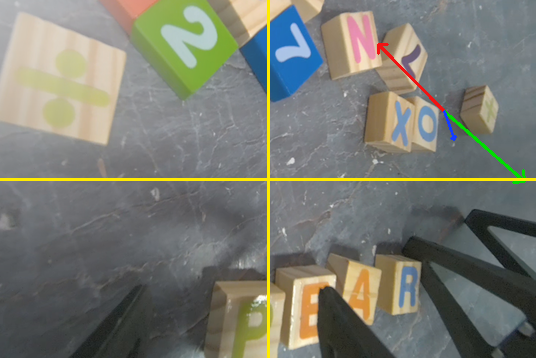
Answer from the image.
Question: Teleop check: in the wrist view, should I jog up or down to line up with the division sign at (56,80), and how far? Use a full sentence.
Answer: In the gripper frame, the vertical correction needed to align with the division sign at (56,80) is 7.5 cm up.

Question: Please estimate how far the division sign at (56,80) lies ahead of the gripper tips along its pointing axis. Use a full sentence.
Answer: In the pointing direction, the distance still to close between the jaws and the division sign at (56,80) is 1.4 cm.

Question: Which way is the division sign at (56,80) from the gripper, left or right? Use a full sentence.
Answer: To grasp the division sign at (56,80), the jaws have to slide left.

